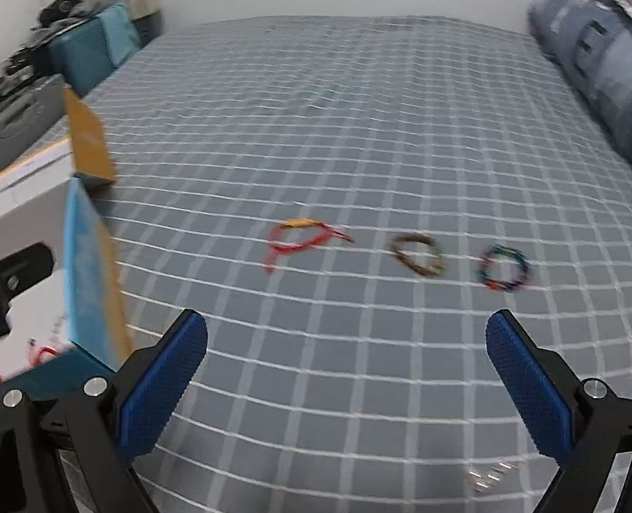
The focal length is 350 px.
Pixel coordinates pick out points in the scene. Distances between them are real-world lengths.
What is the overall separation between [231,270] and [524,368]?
33.7cm

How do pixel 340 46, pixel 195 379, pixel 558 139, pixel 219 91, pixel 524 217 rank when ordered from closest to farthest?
pixel 195 379 < pixel 524 217 < pixel 558 139 < pixel 219 91 < pixel 340 46

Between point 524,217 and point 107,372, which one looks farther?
point 524,217

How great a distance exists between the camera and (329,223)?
0.420 m

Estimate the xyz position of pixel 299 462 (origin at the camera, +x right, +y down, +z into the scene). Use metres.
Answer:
(-0.017, 0.167, 0.246)

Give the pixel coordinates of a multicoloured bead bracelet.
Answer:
(506,267)

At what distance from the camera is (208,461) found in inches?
9.67

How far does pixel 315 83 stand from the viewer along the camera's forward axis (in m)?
0.727

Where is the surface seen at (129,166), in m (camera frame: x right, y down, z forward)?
(-0.351, -0.155, 0.562)

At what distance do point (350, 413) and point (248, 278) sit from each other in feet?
0.583

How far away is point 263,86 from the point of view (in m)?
0.745

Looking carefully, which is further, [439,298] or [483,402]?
[439,298]

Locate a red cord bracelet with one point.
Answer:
(299, 238)

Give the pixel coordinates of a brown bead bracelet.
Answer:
(417, 255)

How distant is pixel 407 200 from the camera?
43.9 centimetres

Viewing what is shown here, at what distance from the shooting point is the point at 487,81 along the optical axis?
2.257 ft

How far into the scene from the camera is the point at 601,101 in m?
0.502

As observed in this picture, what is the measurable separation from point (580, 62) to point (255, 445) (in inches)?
37.13

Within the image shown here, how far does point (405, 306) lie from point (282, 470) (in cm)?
19.3

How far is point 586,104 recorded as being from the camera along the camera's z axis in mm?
607

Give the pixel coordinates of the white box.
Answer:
(26,212)
